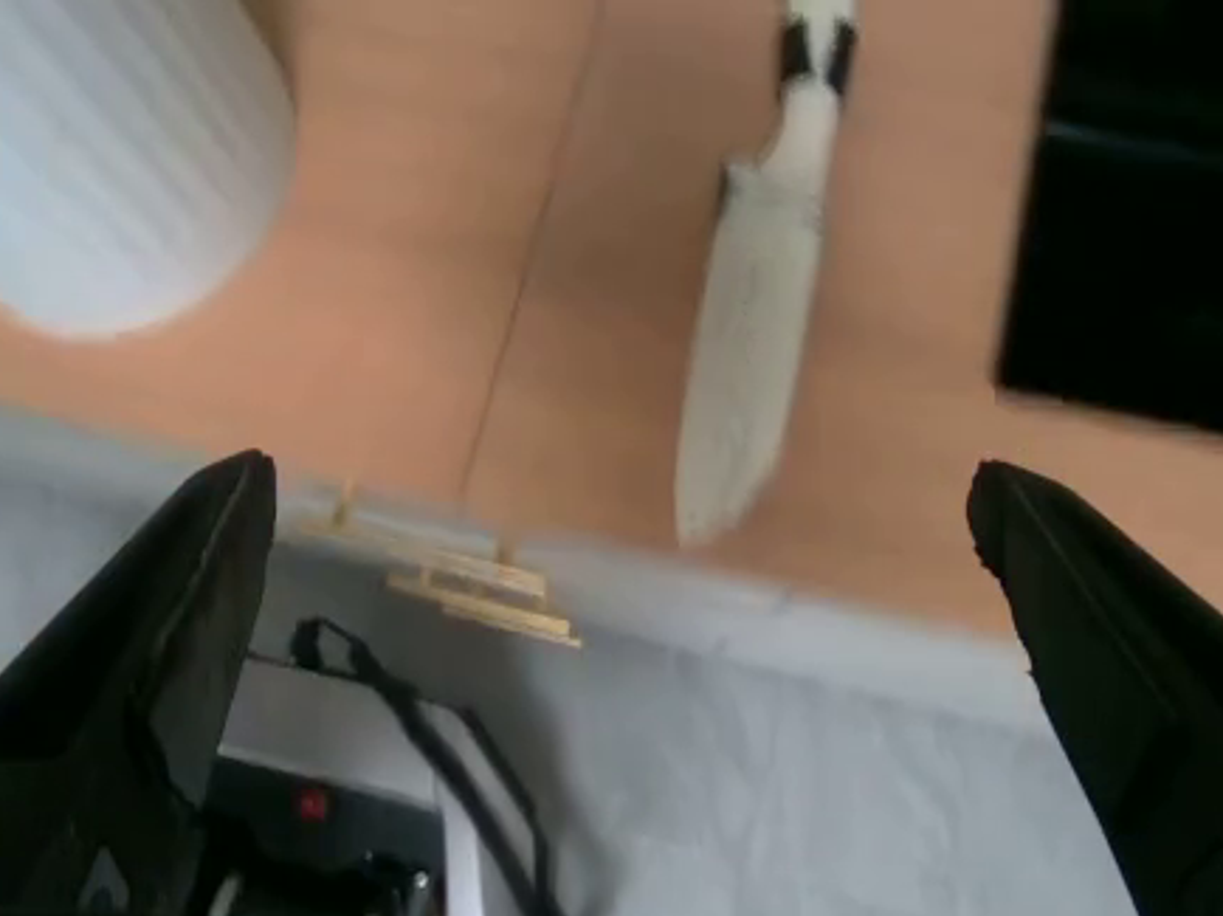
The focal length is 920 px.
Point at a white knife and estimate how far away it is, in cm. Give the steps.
Location: (770, 215)
Edges: (711, 262), (816, 281)
Size in pixels = √((816 - 711)² + (281 - 262)²) = 107 px
Actual size ≈ 4.2 cm
Distance = focal length · actual size / size in pixels = 920 · 4.2 / 107 = 36.1 cm
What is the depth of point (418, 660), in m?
1.089
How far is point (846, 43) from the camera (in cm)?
38.2
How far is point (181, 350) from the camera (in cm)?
37.0
